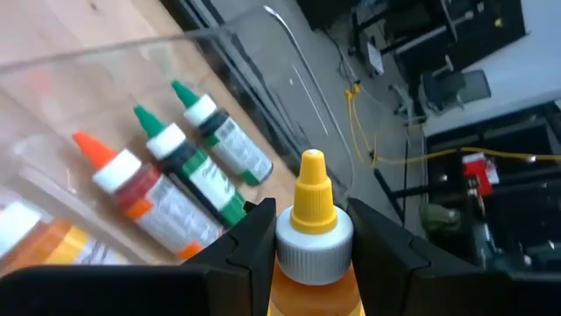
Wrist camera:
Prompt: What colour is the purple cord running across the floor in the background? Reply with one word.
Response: Yellow

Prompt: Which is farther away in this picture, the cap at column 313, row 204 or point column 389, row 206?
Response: point column 389, row 206

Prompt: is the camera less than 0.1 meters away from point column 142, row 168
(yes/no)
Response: no

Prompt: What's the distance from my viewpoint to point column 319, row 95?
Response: 2.42 meters

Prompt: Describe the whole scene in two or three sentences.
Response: A dark gripper holds a bottle with a pointed tip over the edge of a wooden surface. Beside it, a clear plastic container holds several small bottles with colourful pointed tips. The blurry background shows a room with a grey floor, a long cord and dark equipment, all tilted in the view.

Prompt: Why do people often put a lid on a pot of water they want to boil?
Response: A lid traps heat so the water boils sooner.

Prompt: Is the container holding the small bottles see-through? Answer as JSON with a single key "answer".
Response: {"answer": "yes"}

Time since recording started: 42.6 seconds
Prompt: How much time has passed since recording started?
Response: 42.6 seconds

